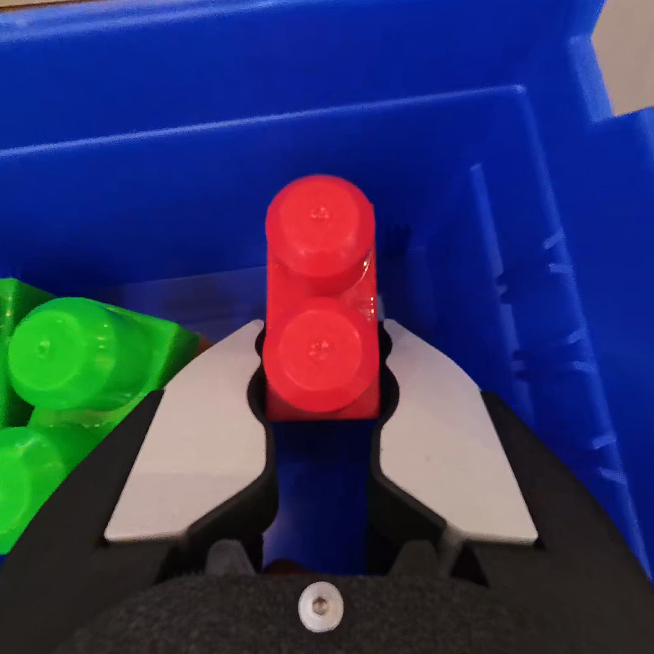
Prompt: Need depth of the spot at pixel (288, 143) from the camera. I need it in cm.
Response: 10.6 cm

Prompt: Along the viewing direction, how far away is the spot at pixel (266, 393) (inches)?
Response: 4.0 in

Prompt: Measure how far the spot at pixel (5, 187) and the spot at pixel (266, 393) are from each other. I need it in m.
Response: 0.094 m

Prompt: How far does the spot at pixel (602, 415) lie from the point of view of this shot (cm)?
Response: 7.9 cm

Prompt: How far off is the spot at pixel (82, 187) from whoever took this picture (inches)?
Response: 4.4 in

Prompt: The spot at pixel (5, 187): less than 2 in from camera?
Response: no

